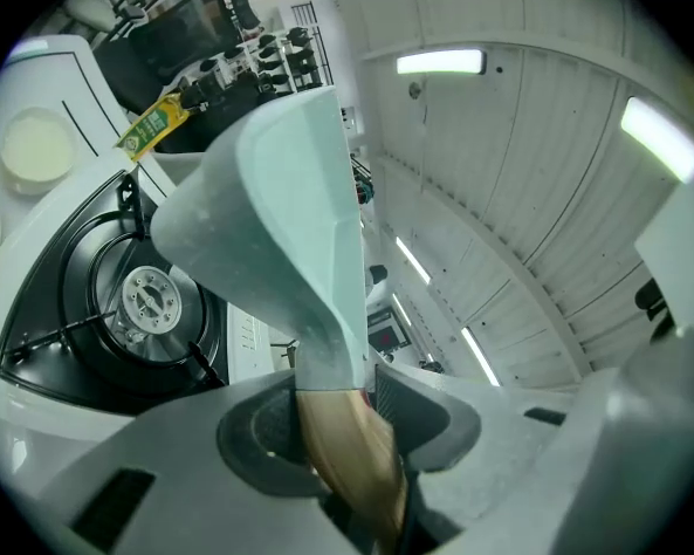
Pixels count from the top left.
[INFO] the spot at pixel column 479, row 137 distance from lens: 126.9 cm
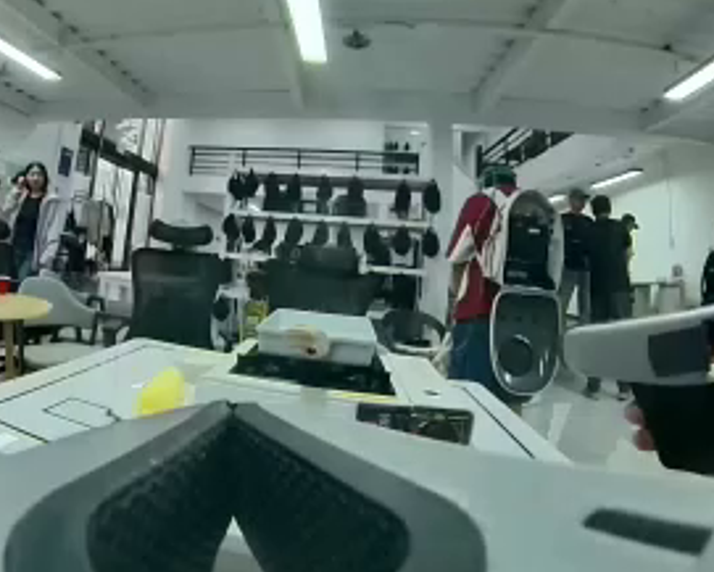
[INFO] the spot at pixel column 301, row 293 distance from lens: 213.1 cm
